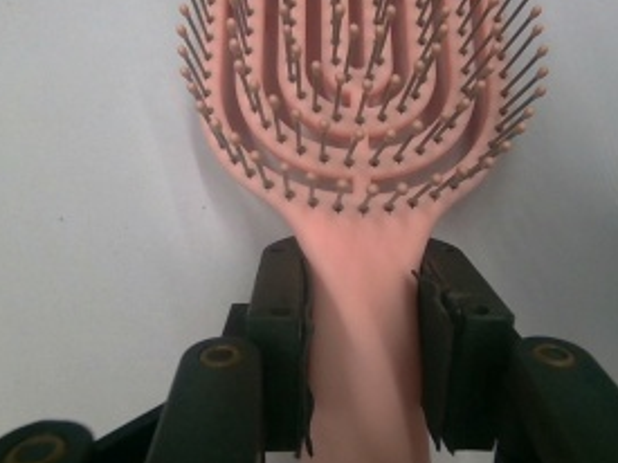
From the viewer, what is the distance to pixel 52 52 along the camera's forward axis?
124 millimetres

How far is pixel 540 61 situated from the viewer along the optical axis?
122 millimetres

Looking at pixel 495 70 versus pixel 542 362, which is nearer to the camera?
pixel 542 362

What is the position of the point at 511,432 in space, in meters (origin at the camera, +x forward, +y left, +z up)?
(0.067, -0.028, -0.028)

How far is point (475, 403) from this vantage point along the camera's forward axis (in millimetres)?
71

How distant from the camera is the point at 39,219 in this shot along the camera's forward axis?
11.7 cm

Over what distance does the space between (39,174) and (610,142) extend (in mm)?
139

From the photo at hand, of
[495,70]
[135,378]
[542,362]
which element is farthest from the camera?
[135,378]

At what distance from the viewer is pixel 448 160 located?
86 millimetres

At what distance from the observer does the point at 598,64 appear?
12.2cm

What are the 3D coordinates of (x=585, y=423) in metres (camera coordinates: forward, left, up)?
(0.053, -0.031, -0.021)

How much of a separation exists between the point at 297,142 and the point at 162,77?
5.6cm

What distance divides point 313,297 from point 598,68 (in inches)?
3.82

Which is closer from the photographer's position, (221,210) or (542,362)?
(542,362)

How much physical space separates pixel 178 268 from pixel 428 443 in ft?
0.220

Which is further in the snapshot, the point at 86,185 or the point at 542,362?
the point at 86,185

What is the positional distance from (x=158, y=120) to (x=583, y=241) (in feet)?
0.348

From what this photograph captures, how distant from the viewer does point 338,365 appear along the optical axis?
7.9 cm

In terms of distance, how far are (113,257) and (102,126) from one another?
0.106 feet

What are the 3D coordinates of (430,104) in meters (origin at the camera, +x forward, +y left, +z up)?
(0.088, -0.022, 0.023)

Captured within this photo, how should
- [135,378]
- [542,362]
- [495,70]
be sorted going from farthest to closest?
[135,378] → [495,70] → [542,362]

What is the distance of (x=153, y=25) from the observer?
125mm

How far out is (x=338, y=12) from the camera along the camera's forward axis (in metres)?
0.086
